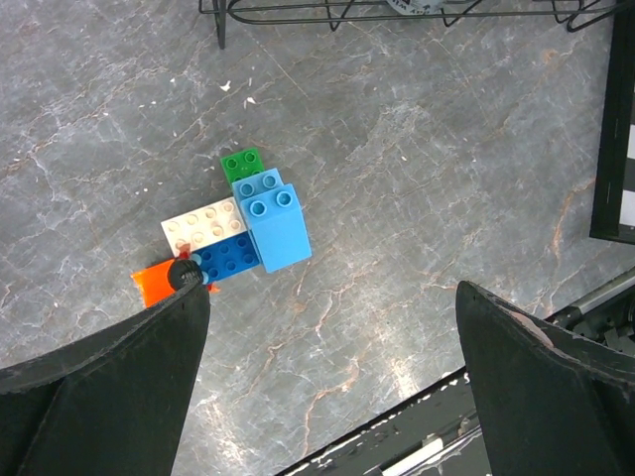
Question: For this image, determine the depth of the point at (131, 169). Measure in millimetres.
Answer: 381 millimetres

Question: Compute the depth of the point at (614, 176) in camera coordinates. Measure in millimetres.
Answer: 450 millimetres

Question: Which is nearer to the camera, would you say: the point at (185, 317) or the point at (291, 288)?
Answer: the point at (185, 317)

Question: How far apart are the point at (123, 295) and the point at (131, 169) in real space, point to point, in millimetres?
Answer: 110 millimetres

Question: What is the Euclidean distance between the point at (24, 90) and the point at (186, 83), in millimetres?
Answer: 129 millimetres

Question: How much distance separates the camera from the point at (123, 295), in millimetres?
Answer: 380 millimetres

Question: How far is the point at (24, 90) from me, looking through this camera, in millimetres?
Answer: 364 millimetres

